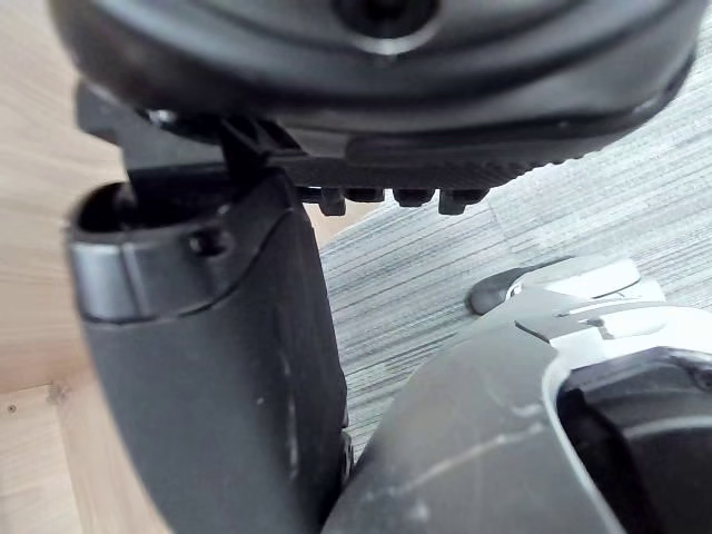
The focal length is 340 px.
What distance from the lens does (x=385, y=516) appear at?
0.06 metres

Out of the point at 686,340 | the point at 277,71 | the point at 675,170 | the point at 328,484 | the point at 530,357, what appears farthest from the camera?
the point at 675,170

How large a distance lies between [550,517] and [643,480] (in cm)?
2.6

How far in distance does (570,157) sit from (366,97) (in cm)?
4.2

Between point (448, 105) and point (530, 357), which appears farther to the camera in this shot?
point (530, 357)

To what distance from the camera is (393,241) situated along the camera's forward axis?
0.61m

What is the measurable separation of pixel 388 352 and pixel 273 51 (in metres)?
0.58

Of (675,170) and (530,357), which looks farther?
(675,170)

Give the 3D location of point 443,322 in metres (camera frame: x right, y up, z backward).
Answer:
(0.137, -0.085, -0.575)

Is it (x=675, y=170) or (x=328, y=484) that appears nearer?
(x=328, y=484)

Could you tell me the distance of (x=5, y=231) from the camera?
242 millimetres

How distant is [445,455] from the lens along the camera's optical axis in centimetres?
6.8

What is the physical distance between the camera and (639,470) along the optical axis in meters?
0.06

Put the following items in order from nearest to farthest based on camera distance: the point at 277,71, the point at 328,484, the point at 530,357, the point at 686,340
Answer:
the point at 277,71 < the point at 328,484 < the point at 530,357 < the point at 686,340

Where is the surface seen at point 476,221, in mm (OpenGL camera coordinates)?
(195, 88, -578)

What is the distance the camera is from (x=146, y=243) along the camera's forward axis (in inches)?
1.66

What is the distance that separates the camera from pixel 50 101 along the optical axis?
183 mm

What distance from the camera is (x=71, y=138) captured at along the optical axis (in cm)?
20.9

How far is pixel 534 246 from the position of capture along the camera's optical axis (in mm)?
546

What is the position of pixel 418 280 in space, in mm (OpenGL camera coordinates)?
(98, -15, -596)

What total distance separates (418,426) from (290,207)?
0.197ft

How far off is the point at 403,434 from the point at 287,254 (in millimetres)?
54
